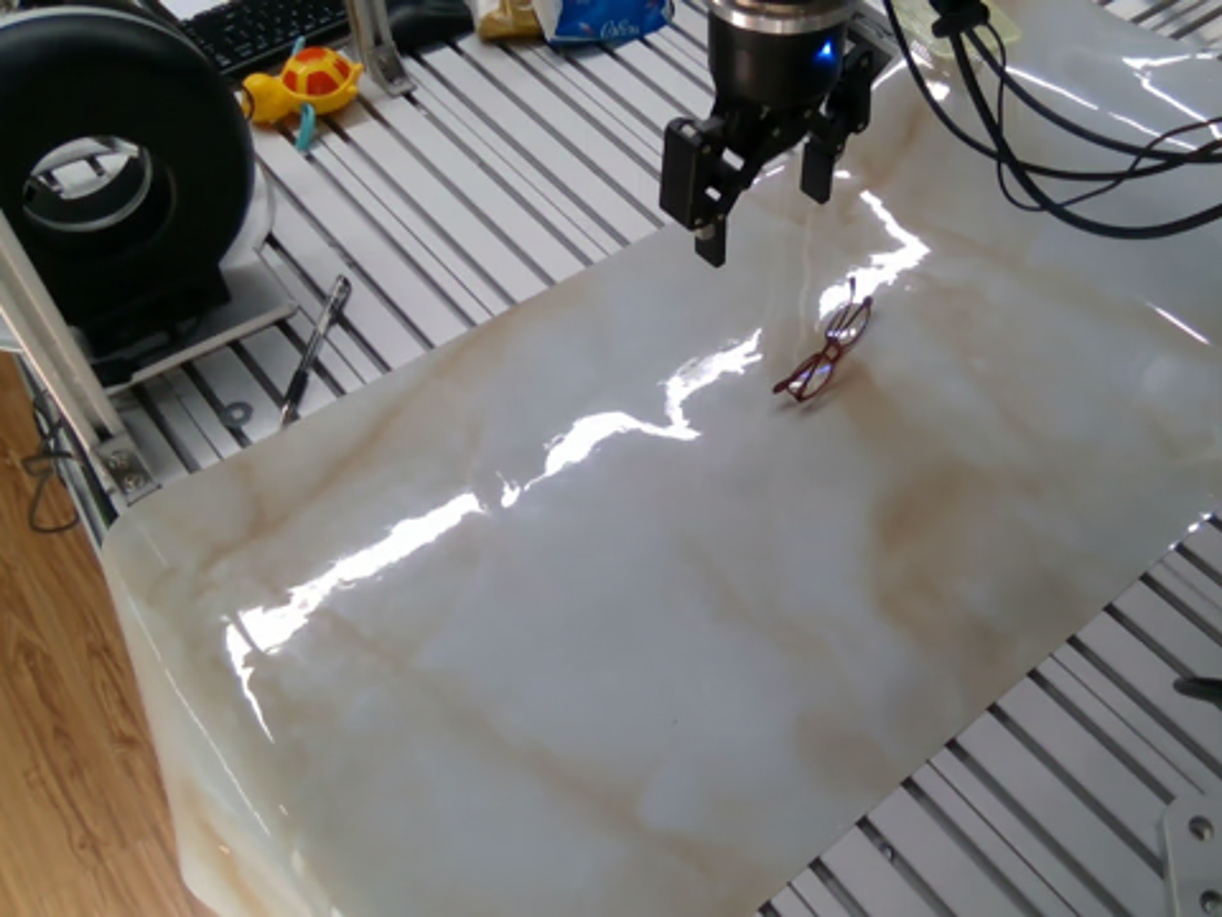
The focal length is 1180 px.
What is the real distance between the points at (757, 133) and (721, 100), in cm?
2.9
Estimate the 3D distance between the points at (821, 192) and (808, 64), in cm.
14.2
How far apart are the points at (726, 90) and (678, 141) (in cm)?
3.8
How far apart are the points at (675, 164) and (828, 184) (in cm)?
13.3
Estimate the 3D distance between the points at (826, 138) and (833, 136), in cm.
1.5
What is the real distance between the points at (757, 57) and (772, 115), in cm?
5.2
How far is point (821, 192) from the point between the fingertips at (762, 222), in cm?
4.5
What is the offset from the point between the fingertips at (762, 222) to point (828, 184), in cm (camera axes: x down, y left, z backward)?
-2.5, -4.2, -0.3
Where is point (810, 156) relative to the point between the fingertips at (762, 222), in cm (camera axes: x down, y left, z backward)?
-4.2, -3.1, 0.1
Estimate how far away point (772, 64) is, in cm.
61.9
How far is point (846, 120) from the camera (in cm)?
73.3
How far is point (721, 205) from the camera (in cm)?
68.7
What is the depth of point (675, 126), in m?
0.646
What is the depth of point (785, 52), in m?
0.614
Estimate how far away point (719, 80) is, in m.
0.645
